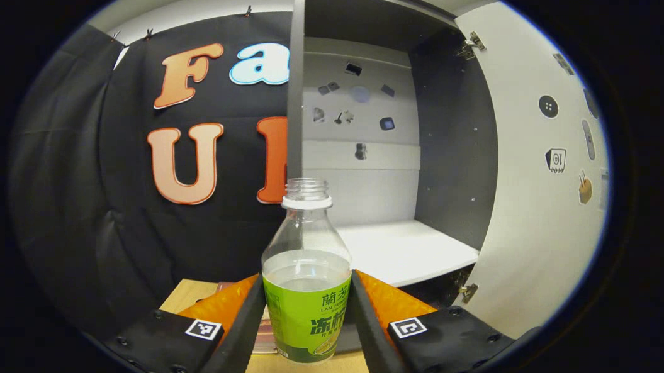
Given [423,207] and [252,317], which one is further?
[423,207]

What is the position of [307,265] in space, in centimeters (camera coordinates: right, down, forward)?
(-1.3, 5.3, 10.9)

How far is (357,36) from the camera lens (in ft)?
1.451

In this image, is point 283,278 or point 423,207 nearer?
point 283,278

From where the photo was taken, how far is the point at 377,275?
0.272 m

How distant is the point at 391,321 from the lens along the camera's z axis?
0.250 ft

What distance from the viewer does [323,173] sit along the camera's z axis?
50.4 centimetres

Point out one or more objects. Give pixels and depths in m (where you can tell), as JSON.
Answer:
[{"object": "clear bottle", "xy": [307, 231]}, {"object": "open cabinet", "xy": [401, 250], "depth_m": 0.361}, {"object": "cabinet door", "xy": [540, 175]}]

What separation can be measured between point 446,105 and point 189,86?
848 mm

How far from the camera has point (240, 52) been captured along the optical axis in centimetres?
54.9

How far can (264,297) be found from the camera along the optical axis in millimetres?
120

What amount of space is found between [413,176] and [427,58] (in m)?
0.409

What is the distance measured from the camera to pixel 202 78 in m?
0.534

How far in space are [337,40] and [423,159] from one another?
488 mm

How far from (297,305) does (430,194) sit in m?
0.501

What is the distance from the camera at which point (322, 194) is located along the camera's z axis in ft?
0.401

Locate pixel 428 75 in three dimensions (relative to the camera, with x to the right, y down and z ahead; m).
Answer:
(0.291, -0.356, 0.449)

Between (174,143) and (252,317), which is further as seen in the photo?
(174,143)
